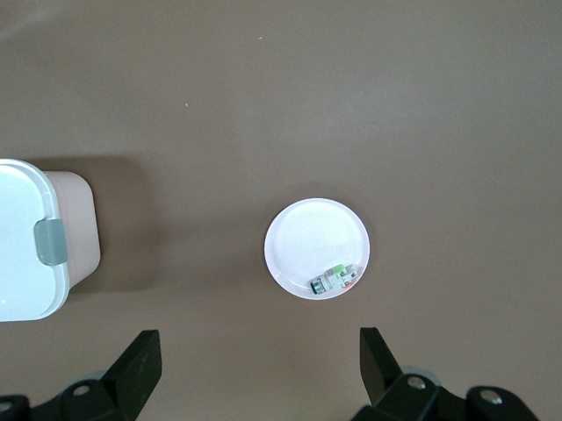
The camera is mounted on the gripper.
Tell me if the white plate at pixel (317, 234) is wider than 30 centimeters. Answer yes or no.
no

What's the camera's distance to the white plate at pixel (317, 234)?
60.5 centimeters

